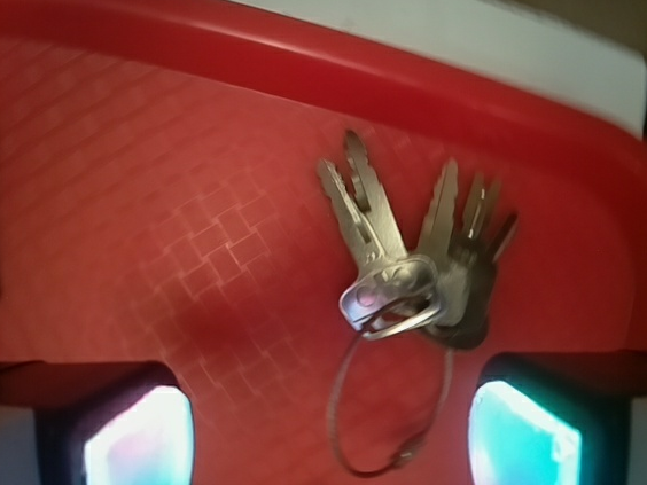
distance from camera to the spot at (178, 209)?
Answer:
approx. 4.7 inches
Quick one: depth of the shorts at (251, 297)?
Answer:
I can't tell, because I don't see any shorts.
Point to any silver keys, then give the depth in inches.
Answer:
(413, 264), 4.6 inches
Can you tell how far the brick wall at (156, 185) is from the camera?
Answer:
I don't see any brick wall in this image.
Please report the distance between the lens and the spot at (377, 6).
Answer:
approx. 5.3 inches
